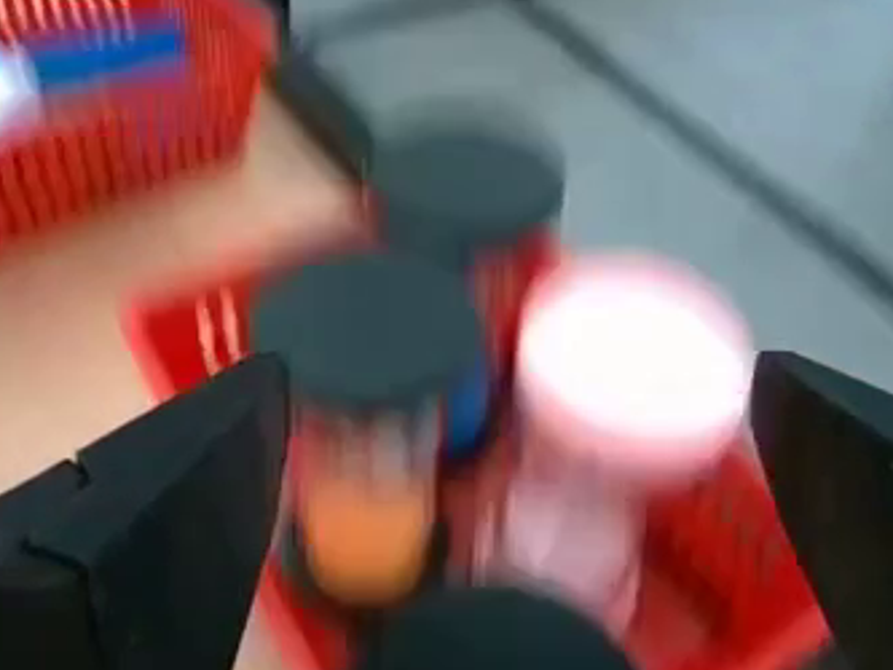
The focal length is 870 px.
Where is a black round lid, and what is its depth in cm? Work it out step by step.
Location: (368, 322)
Edges: (253, 332), (481, 332)
Apparent span = 481 - 253 = 228 px
Physical span ~ 4.1 cm
Depth = focal length * physical span / apparent span = 870 * 4.1 / 228 = 15.6 cm
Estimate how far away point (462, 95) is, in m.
1.720
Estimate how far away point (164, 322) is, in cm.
21.5
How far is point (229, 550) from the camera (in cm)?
8.6
